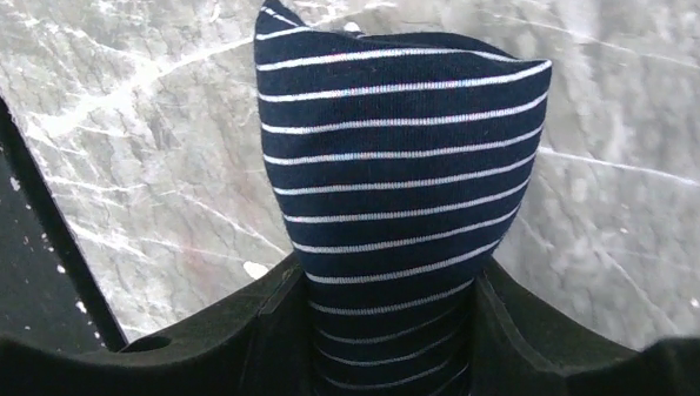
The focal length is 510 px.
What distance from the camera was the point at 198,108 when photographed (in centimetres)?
19.2

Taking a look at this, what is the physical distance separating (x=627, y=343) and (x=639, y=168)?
0.272 feet

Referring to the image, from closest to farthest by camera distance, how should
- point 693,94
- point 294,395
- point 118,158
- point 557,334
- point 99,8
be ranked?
1. point 557,334
2. point 294,395
3. point 693,94
4. point 99,8
5. point 118,158

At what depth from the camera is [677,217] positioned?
179 millimetres

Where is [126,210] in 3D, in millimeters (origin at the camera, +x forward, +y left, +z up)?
(217, 89, -5)

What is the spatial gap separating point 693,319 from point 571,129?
10.3 cm

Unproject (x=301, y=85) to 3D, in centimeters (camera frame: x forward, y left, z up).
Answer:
(9.4, 0.8, 2.1)

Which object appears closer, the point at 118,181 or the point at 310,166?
the point at 310,166

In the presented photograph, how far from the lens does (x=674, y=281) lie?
0.19 m

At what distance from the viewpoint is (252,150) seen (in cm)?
19.6

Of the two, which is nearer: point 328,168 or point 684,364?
point 684,364

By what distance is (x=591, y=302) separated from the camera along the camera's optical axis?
20.2cm

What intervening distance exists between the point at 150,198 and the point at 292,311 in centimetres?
13.2

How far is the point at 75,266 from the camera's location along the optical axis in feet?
0.77

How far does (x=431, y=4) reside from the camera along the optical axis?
0.16 metres

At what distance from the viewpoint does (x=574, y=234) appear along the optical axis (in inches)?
7.43

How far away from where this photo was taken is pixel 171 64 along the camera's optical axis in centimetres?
18.6

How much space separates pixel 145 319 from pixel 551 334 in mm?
209

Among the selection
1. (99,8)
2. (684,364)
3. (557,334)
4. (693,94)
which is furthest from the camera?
(99,8)

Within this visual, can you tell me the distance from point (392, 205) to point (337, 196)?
0.43 inches

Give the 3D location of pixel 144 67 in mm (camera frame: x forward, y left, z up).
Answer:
(188, 72, 46)

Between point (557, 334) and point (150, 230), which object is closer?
point (557, 334)

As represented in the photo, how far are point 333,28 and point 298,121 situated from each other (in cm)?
8.6
